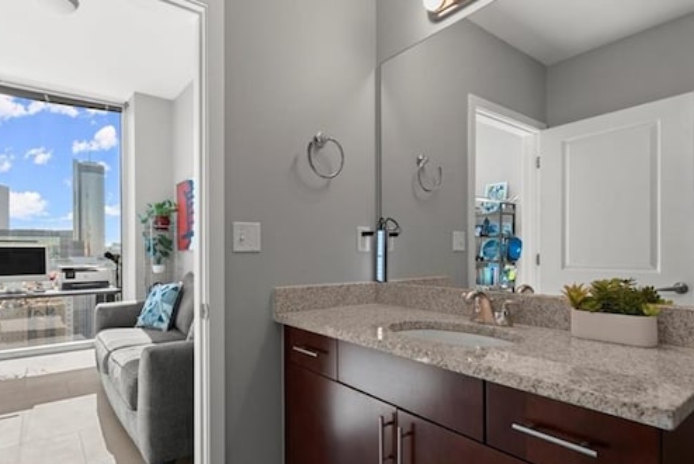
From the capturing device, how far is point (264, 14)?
1676mm

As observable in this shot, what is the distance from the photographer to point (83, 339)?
4197 millimetres

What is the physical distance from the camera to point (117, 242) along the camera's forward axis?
14.5 ft

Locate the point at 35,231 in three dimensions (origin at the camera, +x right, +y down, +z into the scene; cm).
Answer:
(-328, 0, 397)

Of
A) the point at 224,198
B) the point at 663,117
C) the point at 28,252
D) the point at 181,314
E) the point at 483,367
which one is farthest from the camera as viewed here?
the point at 28,252

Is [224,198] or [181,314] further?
[181,314]

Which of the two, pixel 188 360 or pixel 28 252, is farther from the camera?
pixel 28 252

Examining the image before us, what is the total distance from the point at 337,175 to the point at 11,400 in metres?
3.04

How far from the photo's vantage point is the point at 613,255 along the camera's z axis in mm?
1284

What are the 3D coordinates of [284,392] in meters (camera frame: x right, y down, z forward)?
(-0.27, 0.69, 1.64)

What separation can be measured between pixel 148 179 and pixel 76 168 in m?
0.77

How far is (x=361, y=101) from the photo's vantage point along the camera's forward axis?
6.53 feet

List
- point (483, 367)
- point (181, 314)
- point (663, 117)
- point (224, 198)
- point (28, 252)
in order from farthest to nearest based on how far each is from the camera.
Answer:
point (28, 252) → point (181, 314) → point (224, 198) → point (663, 117) → point (483, 367)

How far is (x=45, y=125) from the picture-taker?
4076mm

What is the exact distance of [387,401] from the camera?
1175mm

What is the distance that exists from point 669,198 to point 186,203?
152 inches

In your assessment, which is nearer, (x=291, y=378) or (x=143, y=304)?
(x=291, y=378)

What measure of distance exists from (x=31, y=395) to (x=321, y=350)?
2860 mm

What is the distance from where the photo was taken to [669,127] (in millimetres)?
1196

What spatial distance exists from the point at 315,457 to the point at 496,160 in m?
1.34

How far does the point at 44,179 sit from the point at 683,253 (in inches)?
201

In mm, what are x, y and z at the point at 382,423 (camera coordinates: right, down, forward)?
(106, 583, 1178)

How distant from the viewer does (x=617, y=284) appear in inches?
47.3
